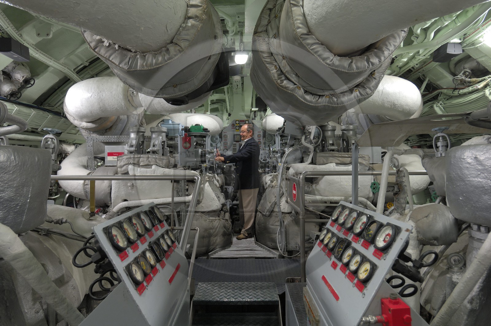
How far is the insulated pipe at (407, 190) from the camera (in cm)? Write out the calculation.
Edge pixels: (403, 167), (412, 209)
Real size ≈ 36.9 cm
Size in the image = √((412 − 403)² + (209 − 167)²) = 43 px
Focal length ≈ 290 px
Distance = focal length × real size / size in the image = 290 × 36.9 / 43 = 248.9 cm
